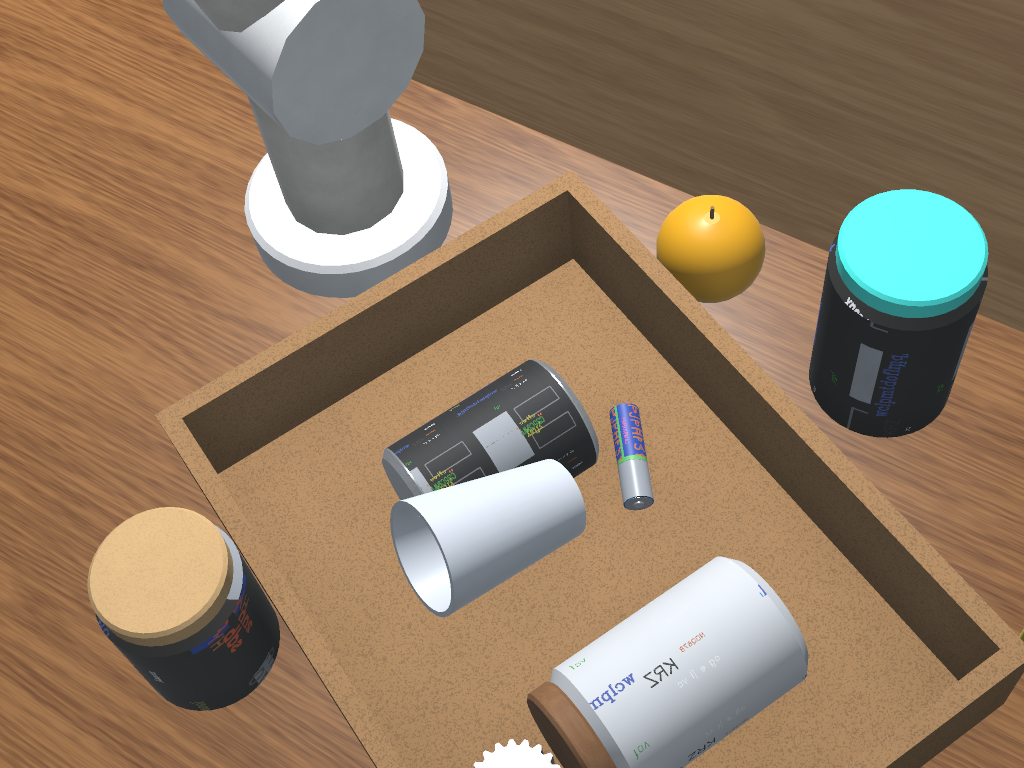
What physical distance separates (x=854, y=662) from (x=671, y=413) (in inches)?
7.45

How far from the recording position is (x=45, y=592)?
0.844 metres

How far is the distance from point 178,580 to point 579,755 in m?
0.223

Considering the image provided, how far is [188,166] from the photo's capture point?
1016mm

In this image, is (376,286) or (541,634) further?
(376,286)

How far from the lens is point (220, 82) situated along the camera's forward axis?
105.8 centimetres

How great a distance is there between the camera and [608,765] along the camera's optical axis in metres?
0.688

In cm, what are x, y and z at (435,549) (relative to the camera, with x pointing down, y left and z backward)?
(9.2, 4.2, -77.0)

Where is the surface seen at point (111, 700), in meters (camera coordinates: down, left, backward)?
(0.183, 0.232, -0.803)

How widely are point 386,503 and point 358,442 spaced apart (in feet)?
0.158

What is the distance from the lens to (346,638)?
0.807 meters

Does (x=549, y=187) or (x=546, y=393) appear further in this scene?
(x=549, y=187)

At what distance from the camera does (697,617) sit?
71.2cm

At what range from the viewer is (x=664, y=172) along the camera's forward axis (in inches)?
52.27

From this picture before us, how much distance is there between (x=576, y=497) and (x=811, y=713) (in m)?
0.175

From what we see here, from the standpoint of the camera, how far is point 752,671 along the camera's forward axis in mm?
705
